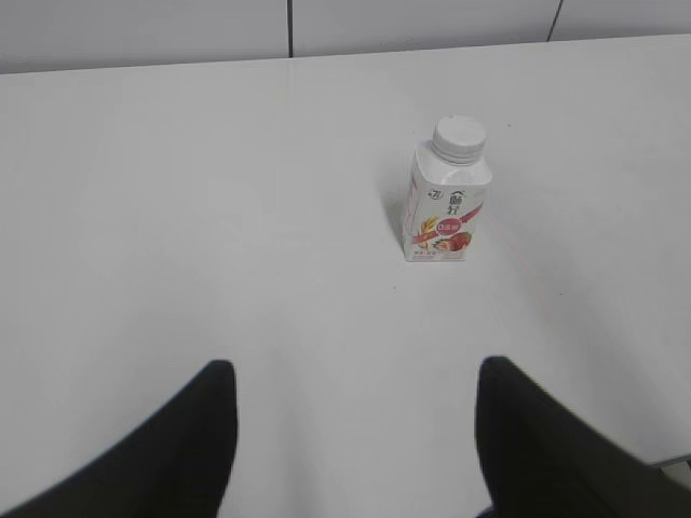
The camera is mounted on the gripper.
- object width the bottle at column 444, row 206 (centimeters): 6
